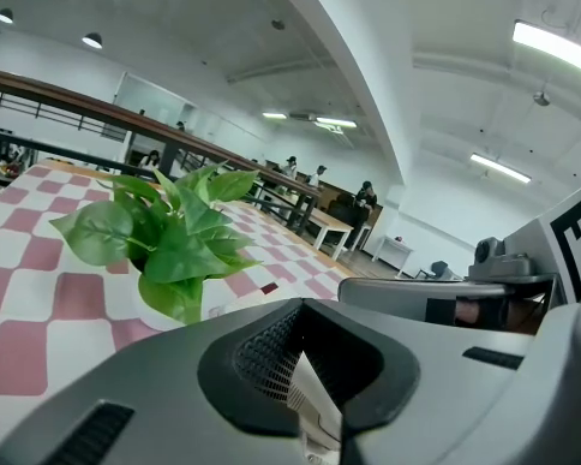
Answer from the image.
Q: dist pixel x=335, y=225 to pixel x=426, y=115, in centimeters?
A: It comes to 313.7 cm.
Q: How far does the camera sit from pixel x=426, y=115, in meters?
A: Approximately 2.612 m.
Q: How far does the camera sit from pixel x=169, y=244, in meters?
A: Maybe 0.145 m.
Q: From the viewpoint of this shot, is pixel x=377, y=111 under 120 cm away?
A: No
